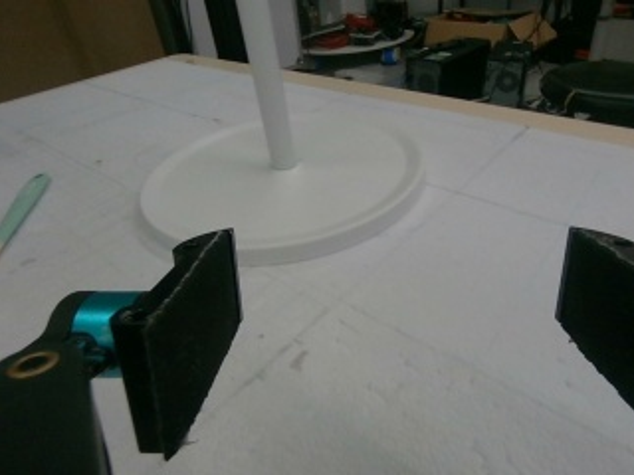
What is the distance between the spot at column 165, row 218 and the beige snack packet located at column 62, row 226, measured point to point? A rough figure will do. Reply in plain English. I don't see a beige snack packet.
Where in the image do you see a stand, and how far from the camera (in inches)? column 282, row 192, 11 inches
